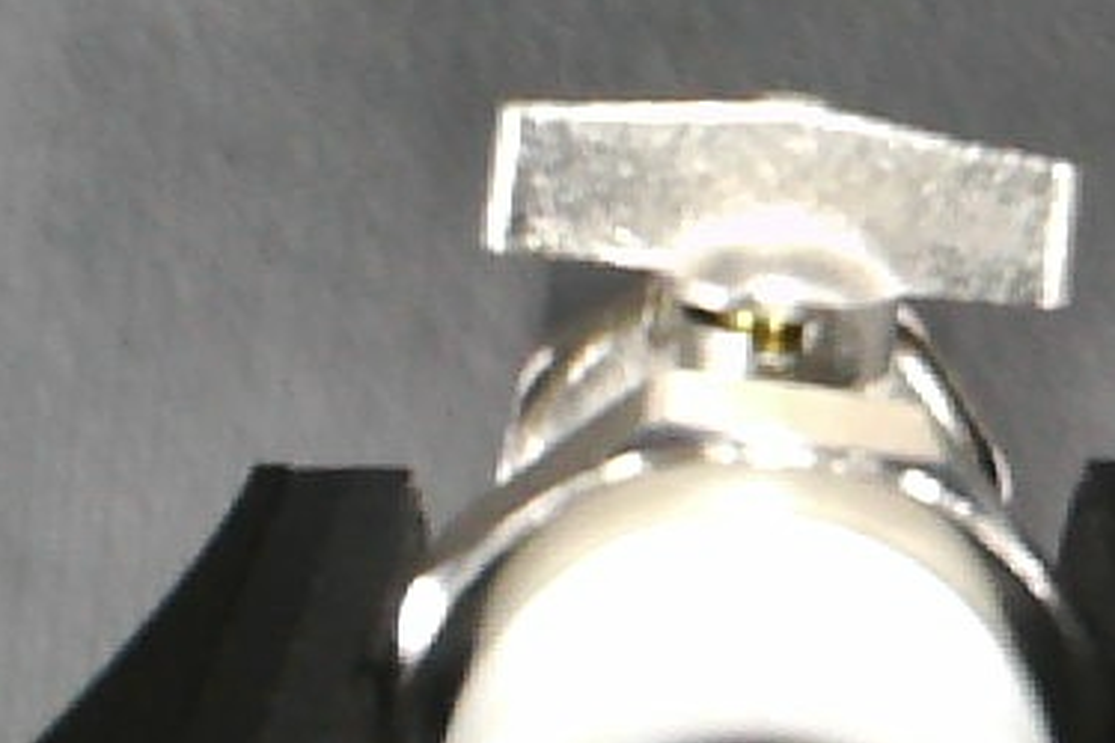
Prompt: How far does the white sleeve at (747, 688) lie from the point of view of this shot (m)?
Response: Estimated at 0.087 metres.

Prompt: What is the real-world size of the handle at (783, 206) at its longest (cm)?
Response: 5.0 centimetres.

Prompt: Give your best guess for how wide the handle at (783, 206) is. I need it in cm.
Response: Probably around 1.8 centimetres.

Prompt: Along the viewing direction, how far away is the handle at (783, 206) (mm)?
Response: Close to 125 millimetres.

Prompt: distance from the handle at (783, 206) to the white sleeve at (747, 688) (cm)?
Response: Close to 4.7 centimetres.

